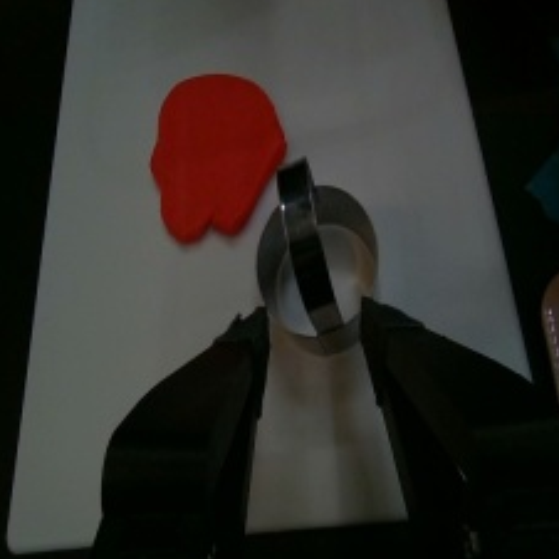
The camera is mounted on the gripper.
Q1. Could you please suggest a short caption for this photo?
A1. Gripper, metal ring and red dough

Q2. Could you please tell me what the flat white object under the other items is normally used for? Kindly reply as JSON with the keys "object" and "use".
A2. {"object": "white board", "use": "a flat surface for cutting or preparing things on"}

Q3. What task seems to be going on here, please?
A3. The gripper seems to be handling a round cutter to cut shapes from dough.

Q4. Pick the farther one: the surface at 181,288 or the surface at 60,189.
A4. surface at 60,189

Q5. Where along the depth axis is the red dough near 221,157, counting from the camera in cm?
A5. 23.0

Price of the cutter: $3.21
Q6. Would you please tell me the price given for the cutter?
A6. The price given for the cutter is $3.21.

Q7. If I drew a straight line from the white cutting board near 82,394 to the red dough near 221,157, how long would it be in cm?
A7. 12.9

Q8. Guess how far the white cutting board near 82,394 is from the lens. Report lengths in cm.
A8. 22.3

